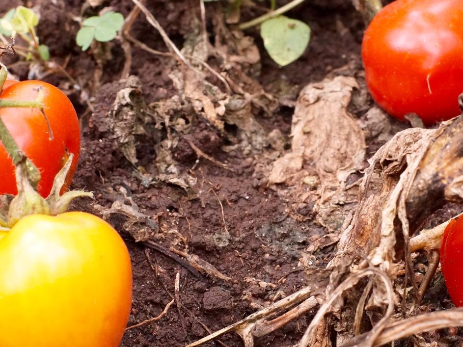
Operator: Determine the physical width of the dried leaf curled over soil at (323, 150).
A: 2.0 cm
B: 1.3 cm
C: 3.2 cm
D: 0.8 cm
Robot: C
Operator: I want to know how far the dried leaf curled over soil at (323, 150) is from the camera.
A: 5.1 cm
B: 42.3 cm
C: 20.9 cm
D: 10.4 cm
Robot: B
